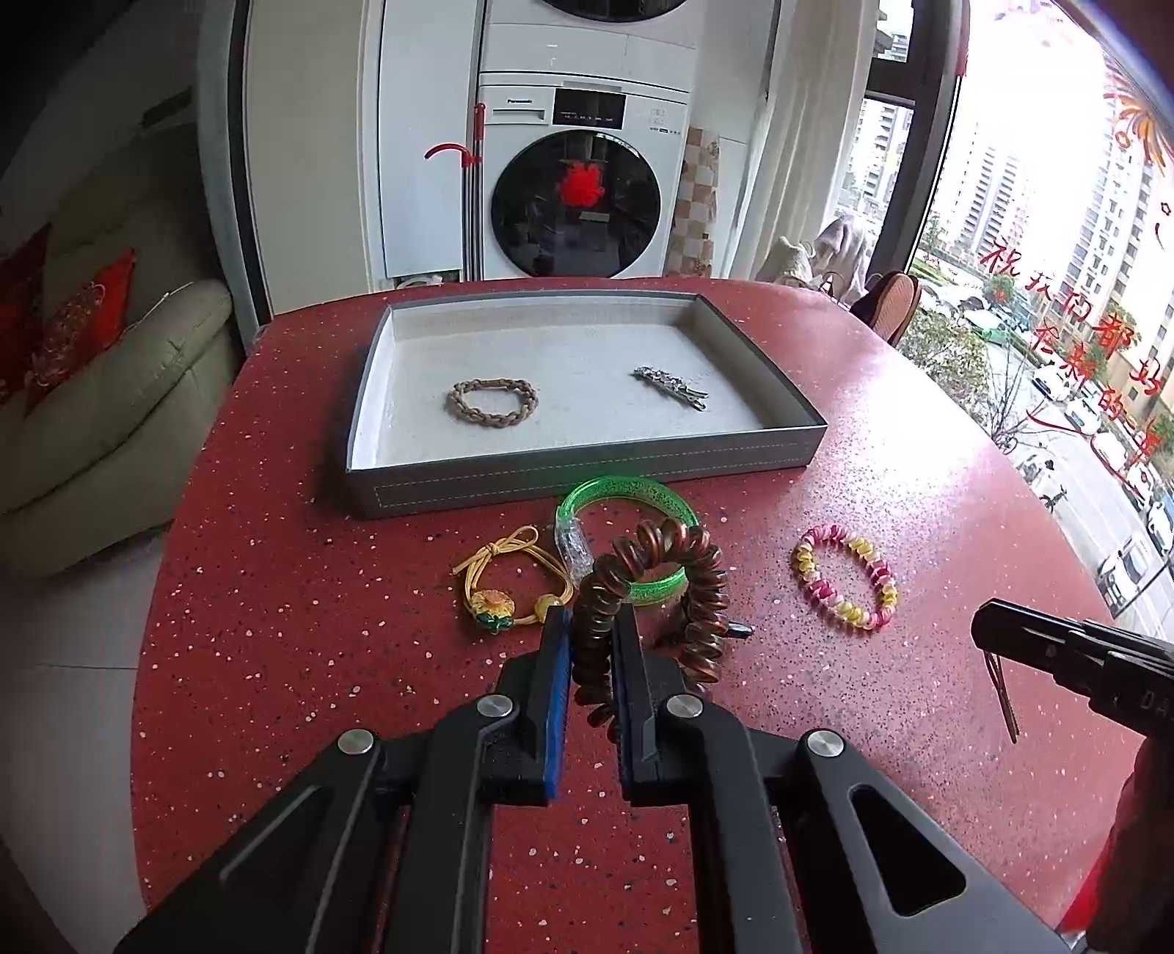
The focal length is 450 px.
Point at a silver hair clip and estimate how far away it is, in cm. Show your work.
Position in the image: (672, 386)
Endpoints: (636, 368), (705, 402)
Apparent size = √((705 − 636)² + (402 − 368)²) = 77 px
Real size ≈ 5.8 cm
Distance = focal length × real size / apparent size = 450 × 5.8 / 77 = 33.9 cm
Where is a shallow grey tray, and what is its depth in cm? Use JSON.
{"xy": [579, 470], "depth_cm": 23.9}
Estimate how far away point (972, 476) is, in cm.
32.0
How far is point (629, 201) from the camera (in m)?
1.115
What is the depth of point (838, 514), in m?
0.266
